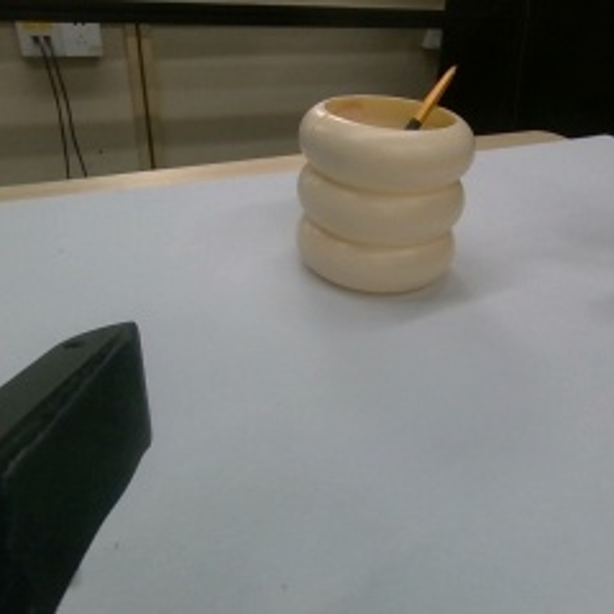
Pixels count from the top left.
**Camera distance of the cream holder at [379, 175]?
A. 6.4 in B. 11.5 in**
B

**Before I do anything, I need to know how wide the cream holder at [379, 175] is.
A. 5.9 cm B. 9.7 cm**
B

